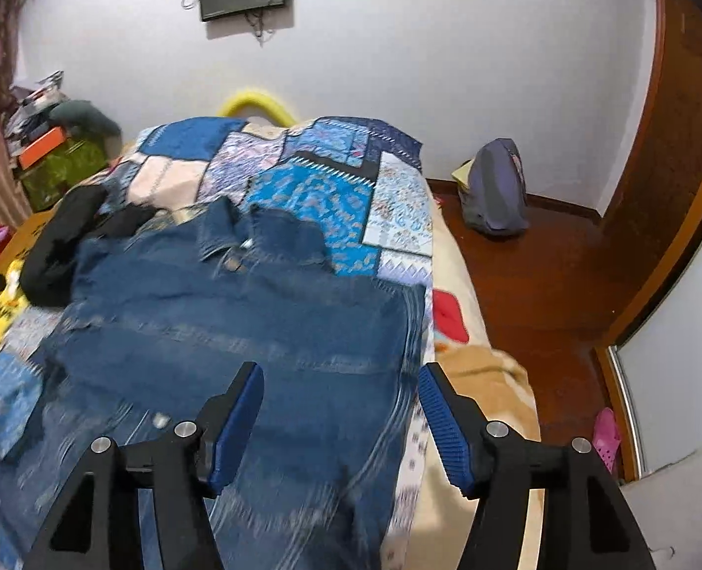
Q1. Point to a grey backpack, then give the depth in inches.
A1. (496, 189), 47.9 inches

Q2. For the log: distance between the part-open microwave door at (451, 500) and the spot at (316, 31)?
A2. I don't see any part-open microwave door in this image.

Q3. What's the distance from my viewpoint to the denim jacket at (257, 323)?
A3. About 11.8 inches.

